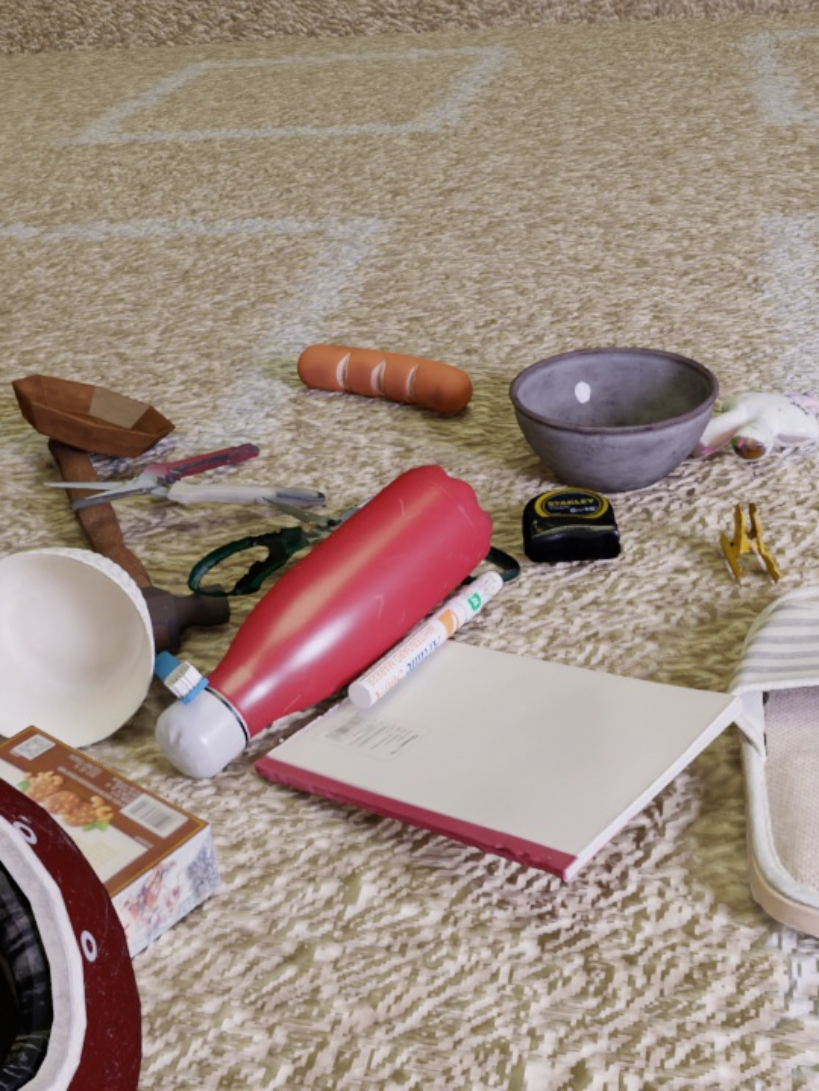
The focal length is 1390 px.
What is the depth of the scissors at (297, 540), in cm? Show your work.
Opposite edges: (186, 584), (517, 563)
True size across the view ≈ 21.5 cm
Size in the image = √((517 - 186)² + (584 - 563)²) = 332 px
Depth = focal length × true size / size in the image = 1390 × 21.5 / 332 = 90.0 cm
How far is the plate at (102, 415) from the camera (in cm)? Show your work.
Opposite edges: (12, 384), (167, 435)
True size across the view ≈ 12.8 cm
Size in the image = √((167 - 12)² + (435 - 384)²) = 163 px
Depth = focal length × true size / size in the image = 1390 × 12.8 / 163 = 109.2 cm
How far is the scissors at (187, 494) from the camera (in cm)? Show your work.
Opposite edges: (72, 502), (325, 501)
True size across the view ≈ 18.3 cm
Size in the image = √((325 - 72)² + (502 - 501)²) = 253 px
Depth = focal length × true size / size in the image = 1390 × 18.3 / 253 = 100.5 cm
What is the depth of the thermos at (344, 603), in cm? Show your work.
Opposite edges: (169, 761), (473, 490)
True size across the view ≈ 23.2 cm
Size in the image = √((473 - 169)² + (761 - 490)²) = 407 px
Depth = focal length × true size / size in the image = 1390 × 23.2 / 407 = 79.2 cm
